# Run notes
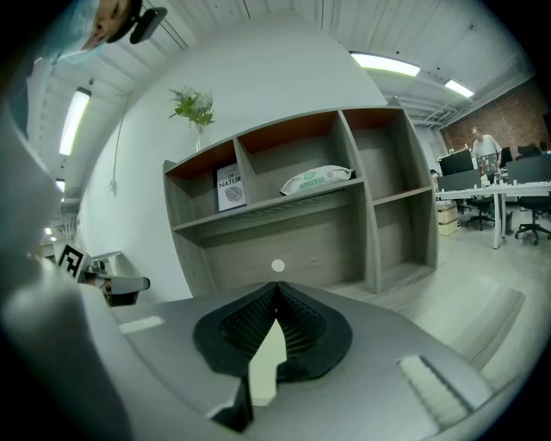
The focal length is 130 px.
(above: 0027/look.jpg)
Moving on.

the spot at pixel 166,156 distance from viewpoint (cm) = 52.7
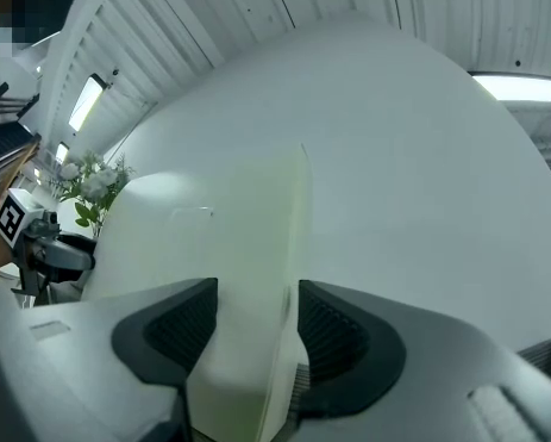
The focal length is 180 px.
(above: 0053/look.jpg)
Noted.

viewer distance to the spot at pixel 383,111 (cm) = 24.4
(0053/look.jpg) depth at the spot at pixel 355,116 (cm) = 26.2
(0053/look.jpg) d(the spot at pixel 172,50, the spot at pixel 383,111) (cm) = 174.6
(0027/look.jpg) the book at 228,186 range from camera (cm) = 45.0
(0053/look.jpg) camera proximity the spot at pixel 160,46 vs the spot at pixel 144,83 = spot at pixel 160,46
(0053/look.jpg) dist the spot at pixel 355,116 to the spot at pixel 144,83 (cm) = 207.6
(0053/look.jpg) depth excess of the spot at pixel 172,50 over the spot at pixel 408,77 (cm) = 69.4
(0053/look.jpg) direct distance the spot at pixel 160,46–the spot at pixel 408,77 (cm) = 182.5
